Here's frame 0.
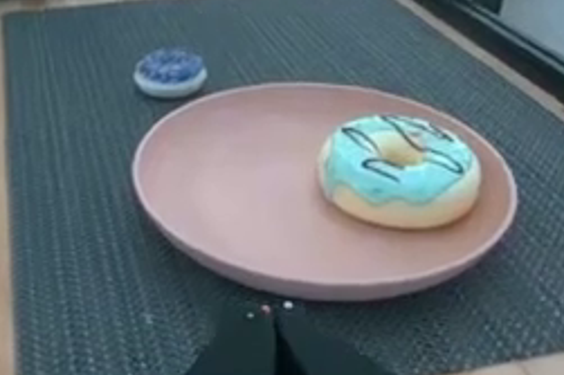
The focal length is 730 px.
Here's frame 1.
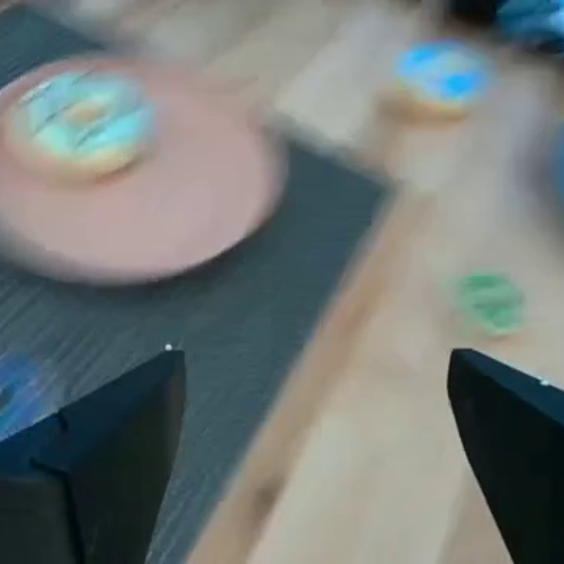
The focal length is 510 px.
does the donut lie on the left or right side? left
